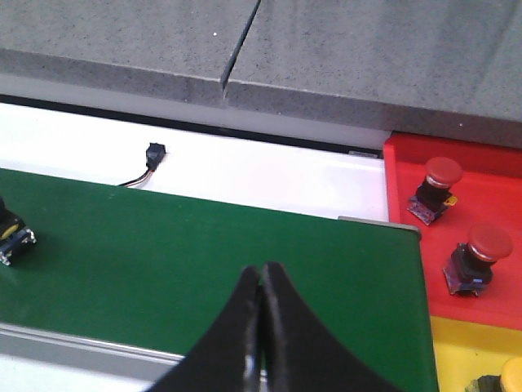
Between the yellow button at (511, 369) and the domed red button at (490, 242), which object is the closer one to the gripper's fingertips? The yellow button
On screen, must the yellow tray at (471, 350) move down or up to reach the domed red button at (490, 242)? Up
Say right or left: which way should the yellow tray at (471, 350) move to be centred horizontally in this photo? Left
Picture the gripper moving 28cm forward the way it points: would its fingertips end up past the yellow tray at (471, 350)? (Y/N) Y
